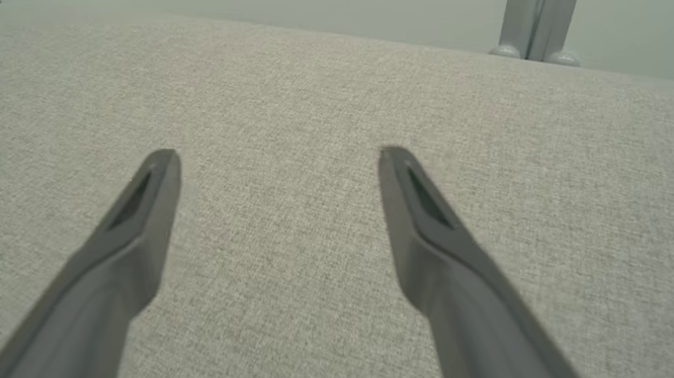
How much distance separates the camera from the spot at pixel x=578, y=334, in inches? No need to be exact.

8in

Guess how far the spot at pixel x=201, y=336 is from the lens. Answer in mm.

190mm

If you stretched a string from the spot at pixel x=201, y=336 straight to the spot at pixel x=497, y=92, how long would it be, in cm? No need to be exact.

23cm

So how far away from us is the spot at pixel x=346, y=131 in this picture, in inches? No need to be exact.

11in

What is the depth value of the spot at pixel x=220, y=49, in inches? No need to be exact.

15in

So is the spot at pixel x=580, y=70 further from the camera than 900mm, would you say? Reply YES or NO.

NO

